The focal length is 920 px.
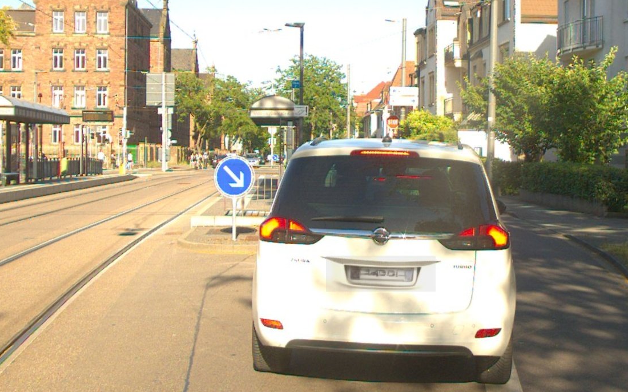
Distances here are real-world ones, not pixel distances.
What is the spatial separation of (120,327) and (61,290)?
8.33ft

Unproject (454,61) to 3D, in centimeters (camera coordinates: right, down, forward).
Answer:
(977, -891, 6336)

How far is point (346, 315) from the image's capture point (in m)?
5.80

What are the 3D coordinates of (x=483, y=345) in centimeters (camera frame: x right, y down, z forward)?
(105, 88, 574)

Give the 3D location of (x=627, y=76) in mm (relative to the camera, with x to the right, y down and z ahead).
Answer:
(11735, -4253, 34027)

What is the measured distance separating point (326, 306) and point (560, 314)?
14.0 feet

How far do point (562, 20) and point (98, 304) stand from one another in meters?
34.4

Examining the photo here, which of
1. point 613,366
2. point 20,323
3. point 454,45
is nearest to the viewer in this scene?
point 613,366

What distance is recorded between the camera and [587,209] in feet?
80.7

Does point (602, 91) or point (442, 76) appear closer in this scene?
point (602, 91)

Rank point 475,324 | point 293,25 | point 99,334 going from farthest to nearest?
point 293,25 > point 99,334 > point 475,324

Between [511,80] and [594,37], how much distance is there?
4.67 metres

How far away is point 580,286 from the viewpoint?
37.9 feet

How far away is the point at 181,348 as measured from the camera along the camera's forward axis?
7.39m

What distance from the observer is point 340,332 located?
5.80 metres

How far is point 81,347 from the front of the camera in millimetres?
7406

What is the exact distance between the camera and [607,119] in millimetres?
28125

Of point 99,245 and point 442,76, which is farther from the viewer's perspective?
point 442,76

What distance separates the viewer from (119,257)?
45.4 feet

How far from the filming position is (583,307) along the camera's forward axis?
9844 mm

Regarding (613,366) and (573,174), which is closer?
(613,366)

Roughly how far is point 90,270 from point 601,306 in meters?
6.54

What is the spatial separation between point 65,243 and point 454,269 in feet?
37.8
